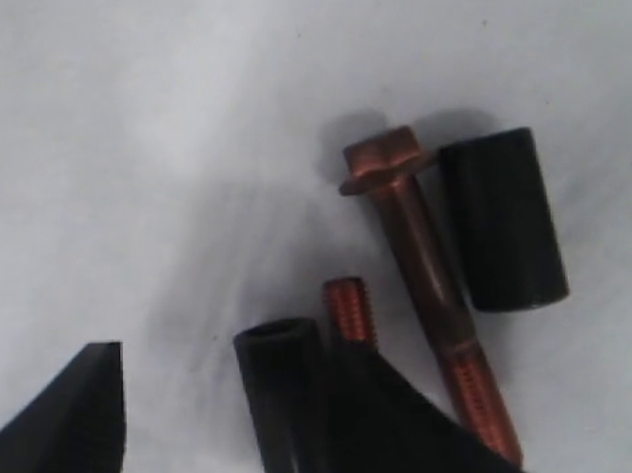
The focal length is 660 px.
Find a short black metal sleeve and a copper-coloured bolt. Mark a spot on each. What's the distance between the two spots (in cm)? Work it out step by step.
Short black metal sleeve: at (281, 356), depth: about 12.9 cm
Copper-coloured bolt: at (385, 163), depth: about 12.9 cm
Gap in the image plane: about 4.3 cm
Depth gap = 12.9 - 12.9 = 0.0 cm
Total distance = sqrt(gap in the image plane^2 + depth gap^2) = sqrt(4.3^2 + 0.0^2) = 4.3 cm
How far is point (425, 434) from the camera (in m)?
0.084
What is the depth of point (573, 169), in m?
0.141
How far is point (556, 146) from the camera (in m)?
0.141
